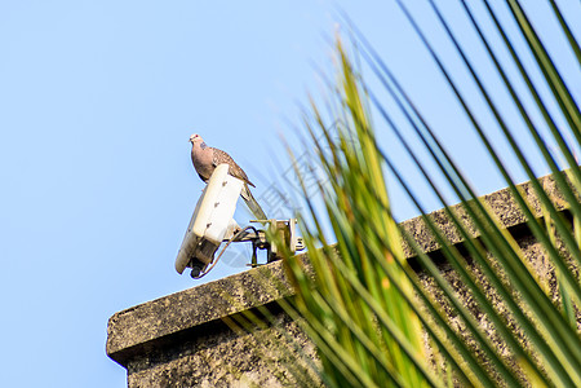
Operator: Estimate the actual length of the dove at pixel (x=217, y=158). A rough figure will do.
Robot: 1 foot.
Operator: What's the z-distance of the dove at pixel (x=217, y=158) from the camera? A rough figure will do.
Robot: 11 feet.
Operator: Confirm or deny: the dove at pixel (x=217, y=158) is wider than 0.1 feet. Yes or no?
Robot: Yes.
